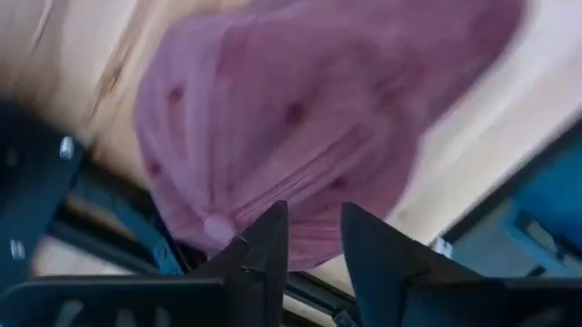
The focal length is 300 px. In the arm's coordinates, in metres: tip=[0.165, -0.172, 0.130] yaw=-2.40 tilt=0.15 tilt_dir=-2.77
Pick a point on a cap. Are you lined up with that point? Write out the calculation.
Cap: at (300, 118)
Going straight down, the gripper lands at: (302, 172)
Error right in the image ≈ 0.000 m
Error up in the image ≈ 0.026 m
Image right, in the arm's axes = (cos(yaw), sin(yaw)) = (cos(-2.40), sin(-2.40)) = (-0.737, -0.675)
Image up, in the arm's axes = (-sin(yaw), cos(yaw)) = (0.675, -0.737)
Move = error right × image right + error up × image up = 0.000 × (-0.737, -0.675) + 0.026 × (0.675, -0.737) = (0.018, -0.019) m
New position = tip + move = (0.165, -0.172) + (0.018, -0.019) = (0.183, -0.191) m
Distance to move = √(0.018² + (-0.019)²) = 0.026 m
Lined up (within 0.02 m)? 0.026 ≥ 0.02, so no
